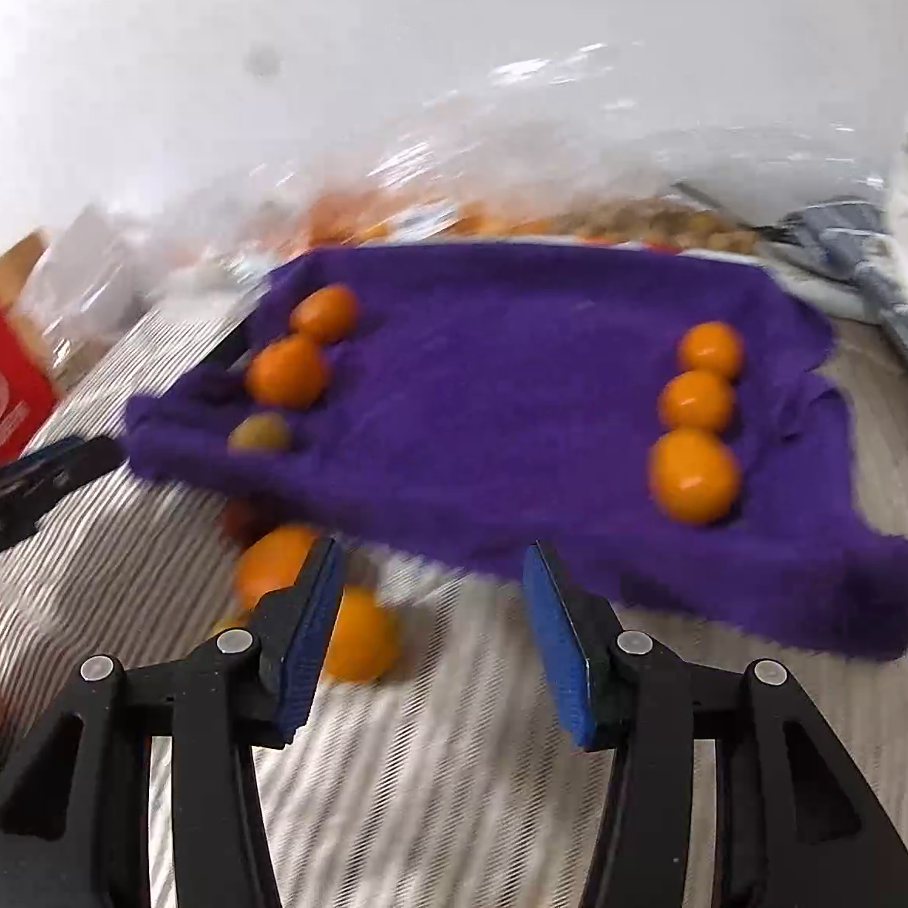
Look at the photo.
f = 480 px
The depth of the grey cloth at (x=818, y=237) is 0.23 m.
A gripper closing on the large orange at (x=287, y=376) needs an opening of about 0.04 m.
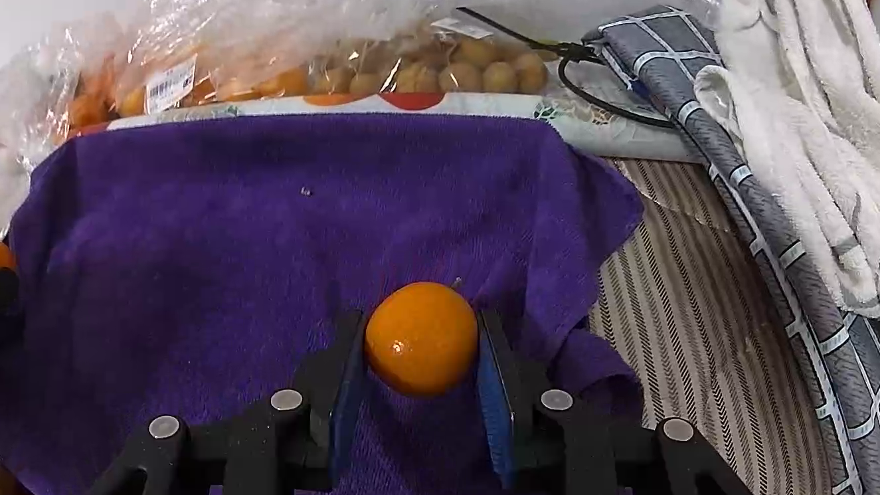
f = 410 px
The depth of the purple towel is 0.18 m.
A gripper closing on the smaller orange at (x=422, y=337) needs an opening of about 0.03 m.
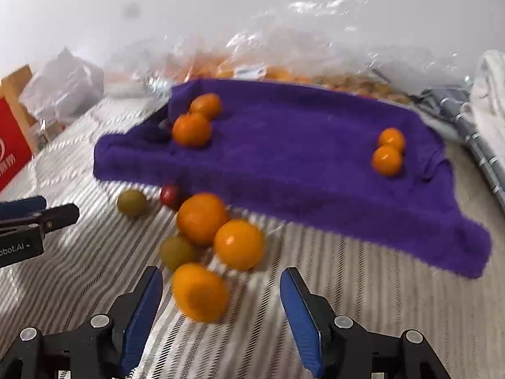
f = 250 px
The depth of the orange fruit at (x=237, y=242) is 0.16 m.
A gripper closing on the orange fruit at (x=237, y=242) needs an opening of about 0.03 m.
